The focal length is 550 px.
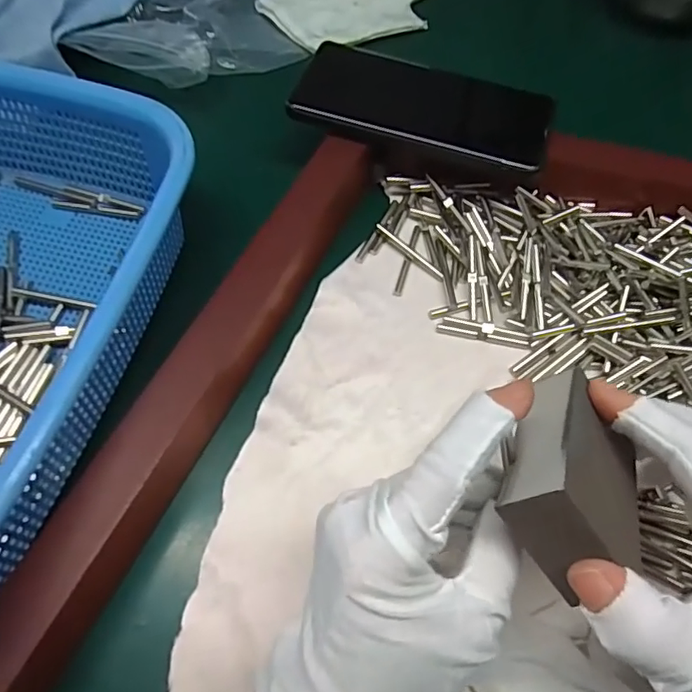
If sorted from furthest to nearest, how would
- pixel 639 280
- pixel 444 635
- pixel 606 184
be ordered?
pixel 606 184 > pixel 639 280 > pixel 444 635

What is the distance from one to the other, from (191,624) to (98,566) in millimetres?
49

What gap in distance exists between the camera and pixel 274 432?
287 mm

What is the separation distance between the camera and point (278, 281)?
0.309 m

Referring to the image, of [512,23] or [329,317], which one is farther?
[512,23]

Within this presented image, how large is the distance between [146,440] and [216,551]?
0.202 ft

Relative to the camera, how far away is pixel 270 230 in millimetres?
305

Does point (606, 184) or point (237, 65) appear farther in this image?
point (237, 65)

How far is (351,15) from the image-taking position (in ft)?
1.439

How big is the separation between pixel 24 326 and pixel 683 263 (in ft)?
1.230

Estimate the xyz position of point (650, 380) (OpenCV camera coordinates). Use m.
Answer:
(0.164, 0.018, 0.284)

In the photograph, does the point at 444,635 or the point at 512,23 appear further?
the point at 512,23

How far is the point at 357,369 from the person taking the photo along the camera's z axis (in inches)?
12.09

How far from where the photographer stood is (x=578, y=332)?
0.301 meters

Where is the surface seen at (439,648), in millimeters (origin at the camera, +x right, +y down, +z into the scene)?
(29, 93, 169)

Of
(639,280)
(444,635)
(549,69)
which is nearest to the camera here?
(444,635)

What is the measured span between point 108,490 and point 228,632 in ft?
0.263

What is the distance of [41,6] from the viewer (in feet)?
1.460

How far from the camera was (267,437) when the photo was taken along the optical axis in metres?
0.286

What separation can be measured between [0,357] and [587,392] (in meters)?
0.284

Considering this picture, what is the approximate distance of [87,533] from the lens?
0.763 feet

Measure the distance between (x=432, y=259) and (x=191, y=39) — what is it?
230 mm

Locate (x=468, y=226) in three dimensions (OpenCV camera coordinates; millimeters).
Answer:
(76, -74, 333)
